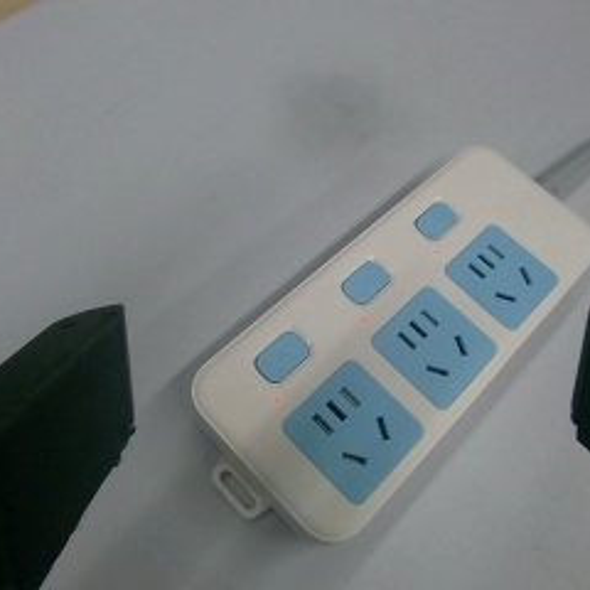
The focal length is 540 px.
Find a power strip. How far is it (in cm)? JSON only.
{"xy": [333, 394], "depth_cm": 17.5}
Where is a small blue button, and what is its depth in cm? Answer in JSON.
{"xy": [283, 355], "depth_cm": 17.9}
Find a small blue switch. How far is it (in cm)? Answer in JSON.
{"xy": [436, 220], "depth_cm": 21.1}
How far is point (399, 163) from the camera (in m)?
0.261
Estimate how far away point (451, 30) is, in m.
0.311
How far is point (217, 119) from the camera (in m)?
0.259
